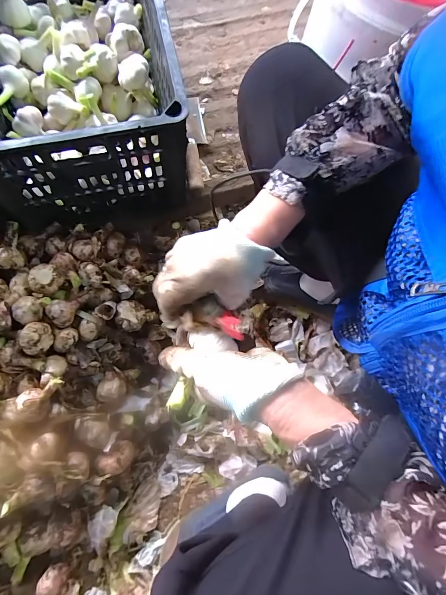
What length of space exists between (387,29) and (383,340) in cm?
46.0

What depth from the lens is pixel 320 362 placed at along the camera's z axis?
0.575m

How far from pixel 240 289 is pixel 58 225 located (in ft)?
1.339

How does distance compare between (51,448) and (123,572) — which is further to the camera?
(123,572)

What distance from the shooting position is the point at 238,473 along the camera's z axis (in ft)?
1.776

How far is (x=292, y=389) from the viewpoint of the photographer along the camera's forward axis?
25.4 centimetres

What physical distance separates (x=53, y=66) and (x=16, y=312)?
0.403 metres

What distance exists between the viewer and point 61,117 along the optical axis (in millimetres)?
485

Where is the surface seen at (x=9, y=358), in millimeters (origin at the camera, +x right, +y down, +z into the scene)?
(-328, 92, 446)

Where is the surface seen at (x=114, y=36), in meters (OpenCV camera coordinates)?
(-0.179, -0.428, 0.466)

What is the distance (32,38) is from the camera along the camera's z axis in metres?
0.465

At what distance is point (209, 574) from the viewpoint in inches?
9.16

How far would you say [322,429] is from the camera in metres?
0.236

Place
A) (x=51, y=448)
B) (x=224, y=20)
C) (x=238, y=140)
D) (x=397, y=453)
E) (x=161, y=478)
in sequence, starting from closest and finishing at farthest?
1. (x=397, y=453)
2. (x=51, y=448)
3. (x=161, y=478)
4. (x=238, y=140)
5. (x=224, y=20)

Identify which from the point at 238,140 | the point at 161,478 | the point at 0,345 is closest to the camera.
the point at 0,345

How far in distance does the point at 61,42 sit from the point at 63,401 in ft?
1.860

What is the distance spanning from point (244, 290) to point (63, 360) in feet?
1.140

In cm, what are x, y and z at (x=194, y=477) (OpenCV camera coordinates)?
(-5.4, 31.6, 55.8)

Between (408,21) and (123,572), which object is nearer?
(408,21)

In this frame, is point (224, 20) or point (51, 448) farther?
point (224, 20)

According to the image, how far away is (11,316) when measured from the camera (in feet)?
1.450

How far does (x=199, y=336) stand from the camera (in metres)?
0.291

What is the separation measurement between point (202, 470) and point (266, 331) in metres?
0.277
